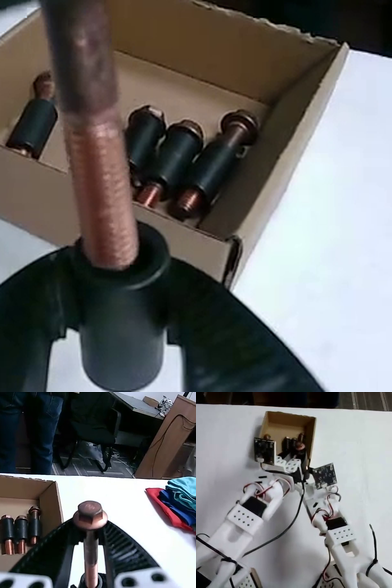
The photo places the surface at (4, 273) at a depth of 24.9cm.
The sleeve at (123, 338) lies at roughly 12.7cm from the camera.
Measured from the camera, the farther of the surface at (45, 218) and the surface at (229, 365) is the surface at (45, 218).
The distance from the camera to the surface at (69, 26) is 8.5cm.
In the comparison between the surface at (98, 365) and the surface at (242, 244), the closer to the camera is the surface at (98, 365).
